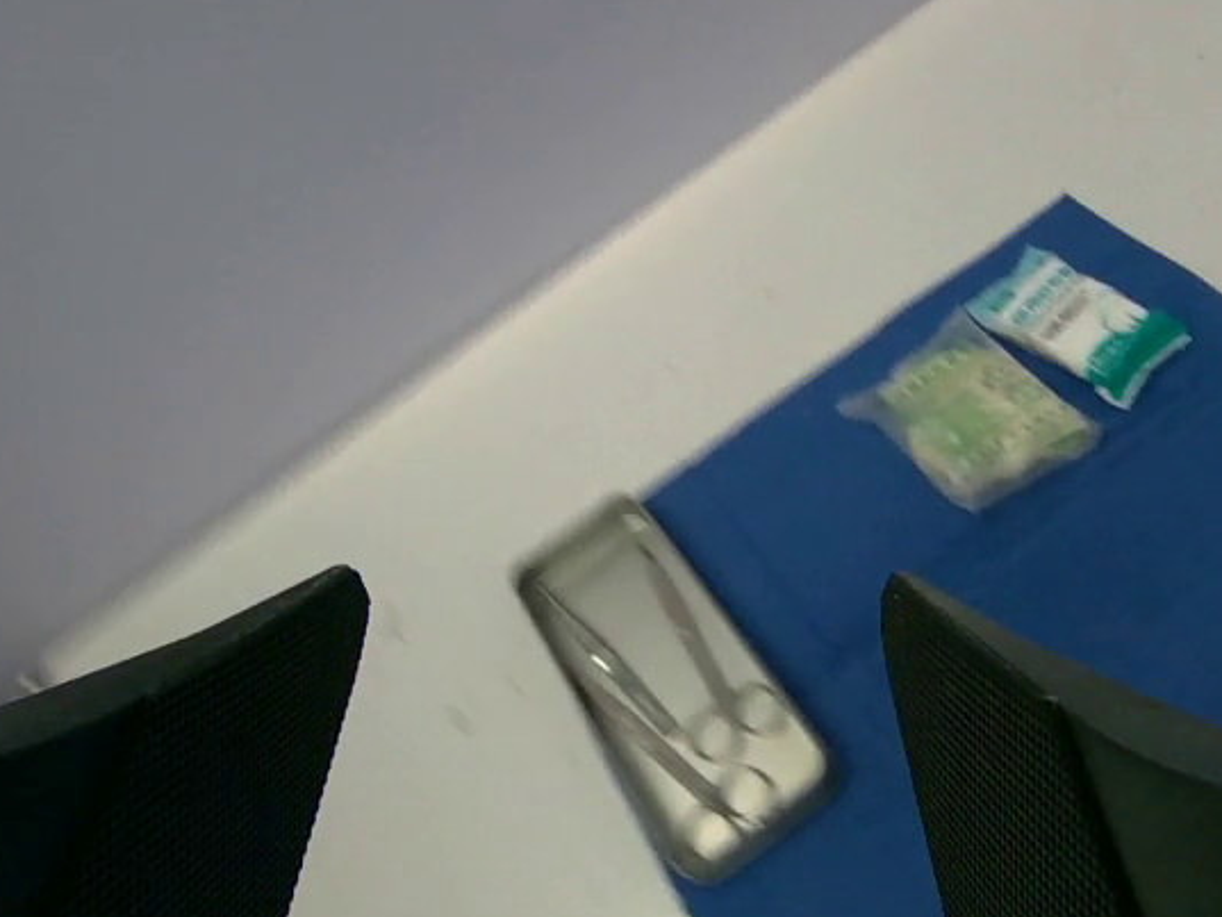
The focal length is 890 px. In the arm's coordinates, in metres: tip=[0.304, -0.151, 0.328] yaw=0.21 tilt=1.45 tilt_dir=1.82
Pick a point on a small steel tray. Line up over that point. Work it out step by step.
Small steel tray: pixel (595, 567)
Going straight down, the gripper lands at: (863, 880)
Error right in the image ≈ -0.139 m
Error up in the image ≈ 0.179 m
Image right, in the arm's axes = (cos(yaw), sin(yaw)) = (cos(0.21), sin(0.21)) = (0.978, 0.208)
Image up, in the arm's axes = (-sin(yaw), cos(yaw)) = (-0.208, 0.978)
Move = error right · image right + error up · image up = -0.139 · (0.978, 0.208) + 0.179 · (-0.208, 0.978) = (-0.173, 0.146) m
Goal = tip + move = (0.304, -0.151) + (-0.173, 0.146) = (0.131, -0.005) m
Length of the move = √((-0.173)² + 0.146²) = 0.226 m
Lined up already (within 0.02 m)? 0.226 ≥ 0.02, so no
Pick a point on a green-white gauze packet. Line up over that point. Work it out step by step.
Green-white gauze packet: pixel (1050, 308)
Going straight down, the gripper lands at: (863, 880)
Error right in the image ≈ 0.138 m
Error up in the image ≈ 0.282 m
Image right, in the arm's axes = (cos(yaw), sin(yaw)) = (cos(0.21), sin(0.21)) = (0.978, 0.208)
Image up, in the arm's axes = (-sin(yaw), cos(yaw)) = (-0.208, 0.978)
Move = error right · image right + error up · image up = 0.138 · (0.978, 0.208) + 0.282 · (-0.208, 0.978) = (0.076, 0.304) m
Goal = tip + move = (0.304, -0.151) + (0.076, 0.304) = (0.380, 0.153) m
Length of the move = √(0.076² + 0.304²) = 0.313 m
Lined up already (within 0.02 m)? 0.313 ≥ 0.02, so no
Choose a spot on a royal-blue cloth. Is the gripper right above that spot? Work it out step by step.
Royal-blue cloth: pixel (1191, 563)
Going straight down, the gripper lands at: (863, 880)
Error right in the image ≈ 0.170 m
Error up in the image ≈ 0.132 m
Image right, in the arm's axes = (cos(yaw), sin(yaw)) = (cos(0.21), sin(0.21)) = (0.978, 0.208)
Image up, in the arm's axes = (-sin(yaw), cos(yaw)) = (-0.208, 0.978)
Move = error right · image right + error up · image up = 0.170 · (0.978, 0.208) + 0.132 · (-0.208, 0.978) = (0.139, 0.164) m
Goal = tip + move = (0.304, -0.151) + (0.139, 0.164) = (0.443, 0.013) m
Length of the move = √(0.139² + 0.164²) = 0.215 m
Lined up (within 0.02 m)? 0.215 ≥ 0.02, so no
